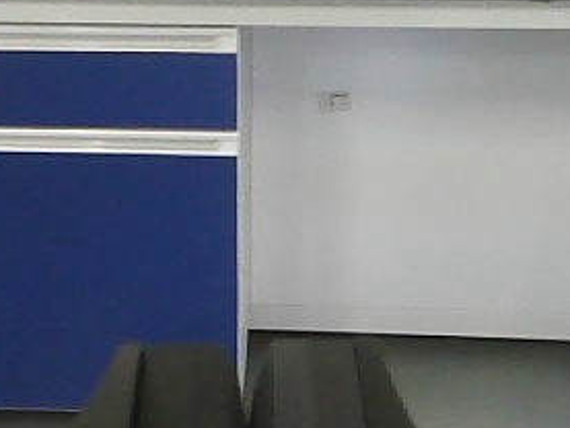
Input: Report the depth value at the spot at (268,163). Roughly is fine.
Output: 6 ft
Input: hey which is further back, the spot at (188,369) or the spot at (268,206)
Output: the spot at (268,206)
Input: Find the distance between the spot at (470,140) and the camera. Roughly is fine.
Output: 6 ft
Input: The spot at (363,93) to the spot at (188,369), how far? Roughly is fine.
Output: 5 ft
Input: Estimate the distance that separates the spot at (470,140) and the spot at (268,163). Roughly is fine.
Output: 1 ft
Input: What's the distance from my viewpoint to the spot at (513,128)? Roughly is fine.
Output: 6 ft
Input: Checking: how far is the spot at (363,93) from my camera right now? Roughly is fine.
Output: 6 ft
